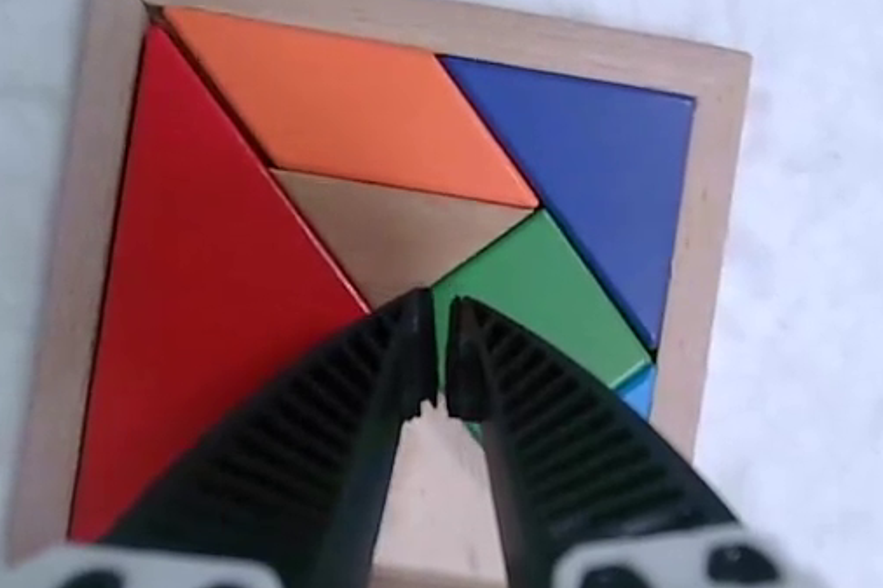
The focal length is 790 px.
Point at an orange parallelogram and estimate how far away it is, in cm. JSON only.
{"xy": [346, 107], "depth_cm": 14.3}
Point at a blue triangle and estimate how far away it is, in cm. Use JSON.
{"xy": [599, 168], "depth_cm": 14.3}
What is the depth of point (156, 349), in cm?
14.3
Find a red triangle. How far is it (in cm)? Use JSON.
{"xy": [206, 283], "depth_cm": 14.3}
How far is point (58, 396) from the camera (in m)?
0.144
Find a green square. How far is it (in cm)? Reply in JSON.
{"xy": [538, 307], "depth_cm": 14.3}
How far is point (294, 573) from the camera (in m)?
0.078
